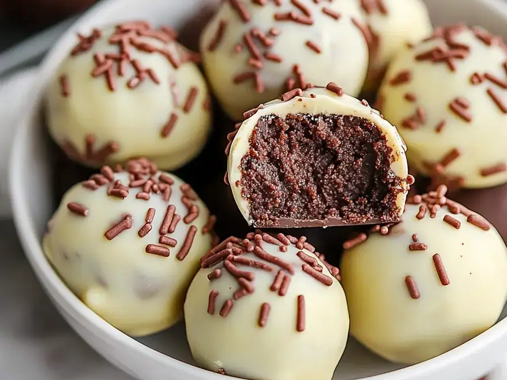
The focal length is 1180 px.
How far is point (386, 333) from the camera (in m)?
0.215
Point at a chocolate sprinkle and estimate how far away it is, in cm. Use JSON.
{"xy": [187, 243], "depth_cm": 22.0}
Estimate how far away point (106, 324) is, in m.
0.215
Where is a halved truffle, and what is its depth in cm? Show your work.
Location: (318, 162)
Edge pixels: (229, 157), (406, 168)
Span in the image = sqrt((406 - 229)**2 + (168 - 157)**2) = 177 px
Physical span ~ 3.2 cm
Distance = focal length * physical span / span in the image = 1180 * 3.2 / 177 = 21.3 cm
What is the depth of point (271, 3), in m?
0.232
